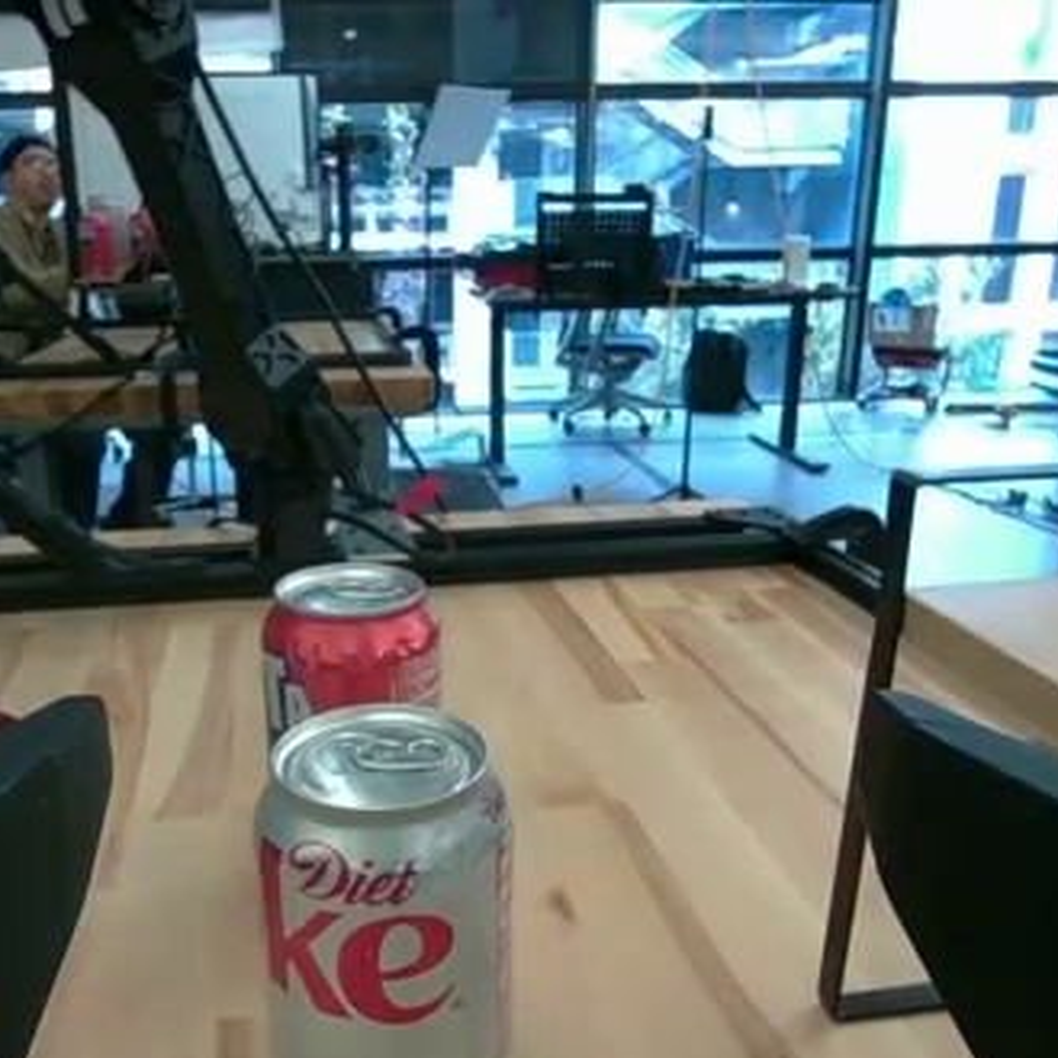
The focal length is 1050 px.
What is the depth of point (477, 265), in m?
3.461
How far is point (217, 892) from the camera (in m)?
0.413
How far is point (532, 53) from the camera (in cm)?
359.4
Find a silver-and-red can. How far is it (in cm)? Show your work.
Location: (384, 805)
Endpoints: (266, 932), (510, 930)
Size in the image = √((510 - 266)² + (932 - 930)²) = 244 px
True size ≈ 5.9 cm
Distance = focal length · true size / size in the image = 1050 · 5.9 / 244 = 25.4 cm
